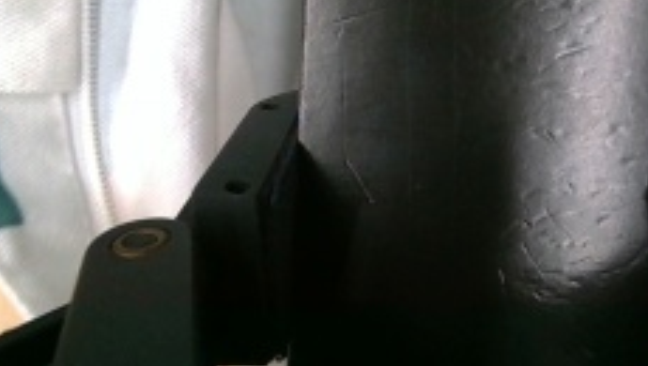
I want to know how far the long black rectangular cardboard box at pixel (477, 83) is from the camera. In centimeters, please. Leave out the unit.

8.5

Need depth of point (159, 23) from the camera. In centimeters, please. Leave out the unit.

15.5

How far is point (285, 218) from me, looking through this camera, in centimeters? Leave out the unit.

8.6

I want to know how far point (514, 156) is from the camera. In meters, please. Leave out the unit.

0.084

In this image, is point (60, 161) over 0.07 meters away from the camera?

yes

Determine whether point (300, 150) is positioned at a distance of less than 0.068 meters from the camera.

no

